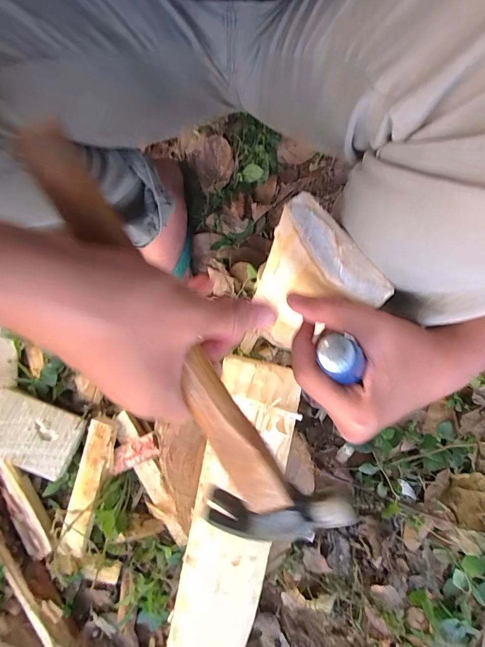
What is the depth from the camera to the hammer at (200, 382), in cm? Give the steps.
Edges: (16, 145), (314, 533)
Real span across the line of sight ~ 28.8 cm
Apparent span = sqrt((314 - 16)**2 + (533 - 145)**2) = 489 px
Focal length ~ 370 px
Distance from the camera = focal length * real span / apparent span = 370 * 28.8 / 489 = 21.8 cm
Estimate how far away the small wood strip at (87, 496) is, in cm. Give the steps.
Edges: (107, 419), (71, 555)
Real span across the line of sight ~ 20.9 cm
Apparent span = sqrt((107 - 71)**2 + (555 - 419)**2) = 141 px
Distance from the camera = focal length * real span / apparent span = 370 * 20.9 / 141 = 54.8 cm
